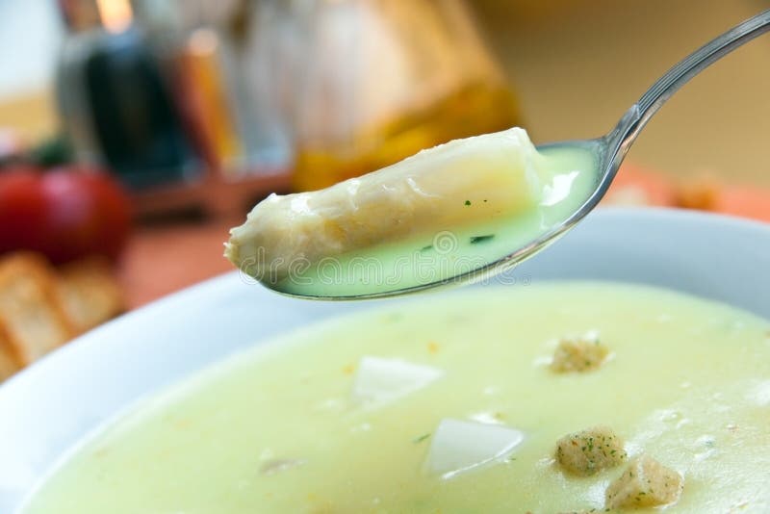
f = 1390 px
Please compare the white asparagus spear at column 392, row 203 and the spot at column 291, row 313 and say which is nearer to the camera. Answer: the white asparagus spear at column 392, row 203
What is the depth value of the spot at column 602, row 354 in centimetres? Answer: 24.6 cm
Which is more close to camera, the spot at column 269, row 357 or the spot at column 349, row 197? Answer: the spot at column 349, row 197
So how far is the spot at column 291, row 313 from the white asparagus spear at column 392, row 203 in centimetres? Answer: 7.5 cm
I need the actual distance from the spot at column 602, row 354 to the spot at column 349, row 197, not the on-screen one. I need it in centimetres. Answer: 5.7 cm
